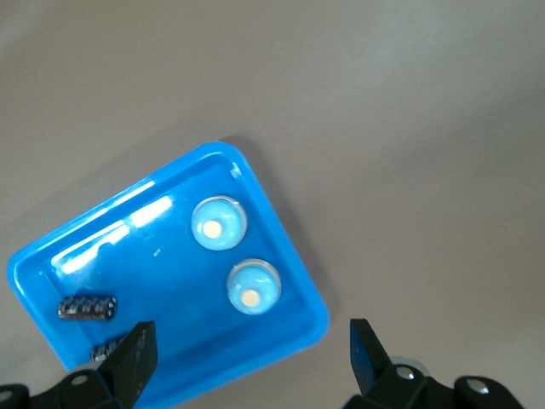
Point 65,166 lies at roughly 401 mm from the camera.
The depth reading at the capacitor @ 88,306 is 404 mm.
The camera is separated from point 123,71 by 378 mm.
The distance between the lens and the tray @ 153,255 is 410 mm.
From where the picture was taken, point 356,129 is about 371 mm away.
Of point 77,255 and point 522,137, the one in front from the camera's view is point 522,137.
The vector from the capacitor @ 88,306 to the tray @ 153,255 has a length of 101 mm.
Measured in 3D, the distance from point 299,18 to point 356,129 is 136 mm.
